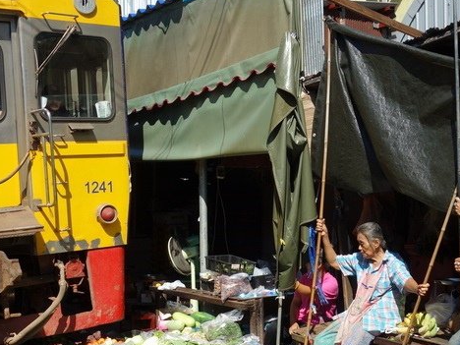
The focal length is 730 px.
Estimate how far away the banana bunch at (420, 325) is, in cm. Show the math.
Edge pixels: (397, 325), (440, 330)
Physical size ~ 34.2 cm
Size in the image = sqrt((440 - 397)**2 + (330 - 325)**2) = 43 px
Distance from the camera = focal length * physical size / size in the image = 730 * 34.2 / 43 = 580.6 cm
